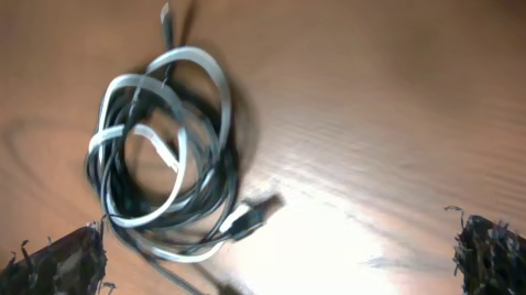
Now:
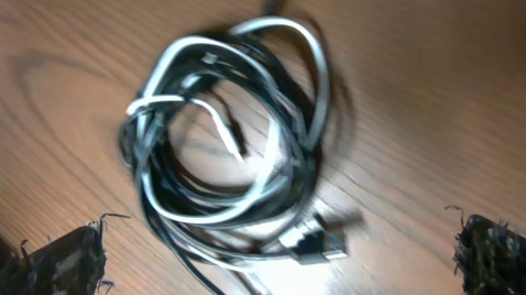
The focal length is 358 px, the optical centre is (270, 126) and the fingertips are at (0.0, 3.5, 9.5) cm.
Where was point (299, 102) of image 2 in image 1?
[208, 112]
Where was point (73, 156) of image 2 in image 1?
[59, 199]
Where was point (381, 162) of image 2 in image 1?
[285, 146]
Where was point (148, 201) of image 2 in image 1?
[110, 215]
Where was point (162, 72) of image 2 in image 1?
[106, 107]
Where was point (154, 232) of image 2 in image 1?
[125, 243]
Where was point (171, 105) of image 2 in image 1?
[119, 134]
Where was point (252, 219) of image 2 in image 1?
[197, 215]
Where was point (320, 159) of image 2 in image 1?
[237, 154]
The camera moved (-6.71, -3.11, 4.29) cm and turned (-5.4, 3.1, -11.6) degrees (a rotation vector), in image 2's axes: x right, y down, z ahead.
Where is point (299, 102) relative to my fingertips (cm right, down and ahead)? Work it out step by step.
Match in image 1: (208, 112)
Lens distortion: small
With the camera's turn undone = (208, 112) rotated by (5.4, -3.1, 11.6) degrees = (195, 63)
Disparity in x = 195 - 299 = -104 px
Pixels from centre = 195 - 270 = -75 px
Depth = (focal length * move right - pixels from centre * move ahead) / disparity = (358 * (-6.71) - (-75) * 4.29) / (-104) = (-2402.18 - (-321.75)) / (-104) = -2080.43 / (-104) = 20.0 cm
Right of the camera = (x - centre x) * depth / focal length = (299 - 270) * 20.0 / 358 = 1.6 cm
Down from the camera = (y - centre y) * depth / focal length = (102 - 126) * 20.0 / 358 = -1.3 cm
Offset = (right, down, depth) - fingertips = (1.6, -1.3, 20.0) - (0.0, 3.5, 9.5) = (1.6, -4.8, 10.5) cm
Between the fingers? no
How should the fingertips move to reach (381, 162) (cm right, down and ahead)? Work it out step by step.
Match in image 1: (285, 146)
Lens distortion: small
With the camera's turn undone = (285, 146) rotated by (5.4, -3.1, 11.6) degrees = (265, 113)
Disparity in x = 265 - 381 = -116 px
Pixels from centre = 265 - 270 = -5 px
Depth = (focal length * move right - pixels from centre * move ahead) / disparity = (358 * (-6.71) - (-5) * 4.29) / (-116) = (-2402.18 - (-21.45)) / (-116) = -2380.73 / (-116) = 20.5 cm
Right of the camera = (x - centre x) * depth / focal length = (381 - 270) * 20.5 / 358 = 6.4 cm
Down from the camera = (y - centre y) * depth / focal length = (162 - 126) * 20.5 / 358 = 2.1 cm
Offset = (right, down, depth) - fingertips = (6.4, 2.1, 20.5) - (0.0, 3.5, 9.5) = (6.4, -1.4, 11.0) cm
Between the fingers? no
